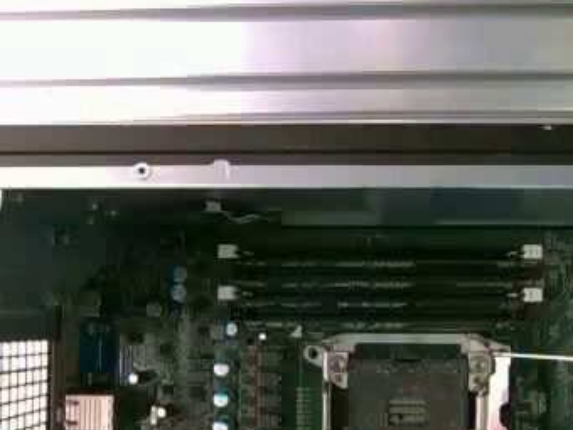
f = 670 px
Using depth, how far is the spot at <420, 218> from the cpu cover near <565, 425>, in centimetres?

12.6

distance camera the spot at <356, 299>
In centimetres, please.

33.2

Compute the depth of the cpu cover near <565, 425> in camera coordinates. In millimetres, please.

308

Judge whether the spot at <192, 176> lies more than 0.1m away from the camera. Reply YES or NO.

YES.

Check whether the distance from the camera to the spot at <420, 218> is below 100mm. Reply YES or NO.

NO.

